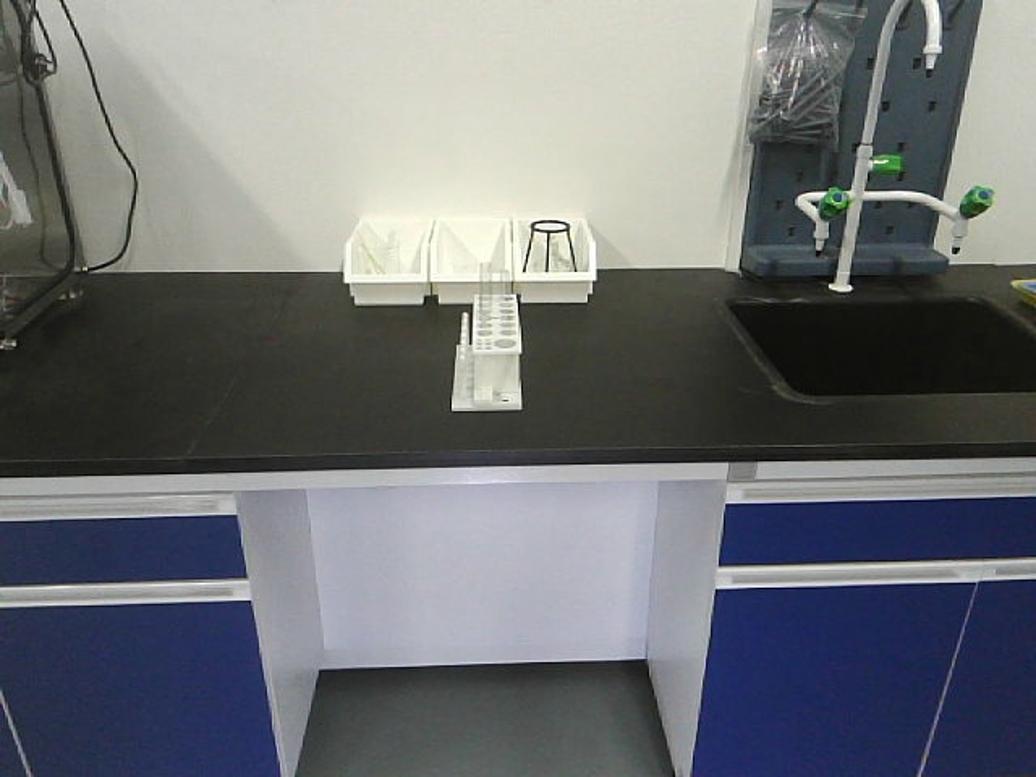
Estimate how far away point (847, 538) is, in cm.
114.7
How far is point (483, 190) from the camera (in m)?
1.625
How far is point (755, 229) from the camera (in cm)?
164.1
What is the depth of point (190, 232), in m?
1.666
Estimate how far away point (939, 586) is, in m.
1.180
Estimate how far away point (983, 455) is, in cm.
108.1
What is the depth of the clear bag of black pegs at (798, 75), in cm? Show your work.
Physical span ≈ 17.2 cm
Endpoints: (751, 70), (844, 80)
Span in pixels = √((844 − 751)² + (80 − 70)²) = 94 px
Focal length ≈ 800 px
Distance = focal length × physical span / span in pixels = 800 × 17.2 / 94 = 146.4 cm
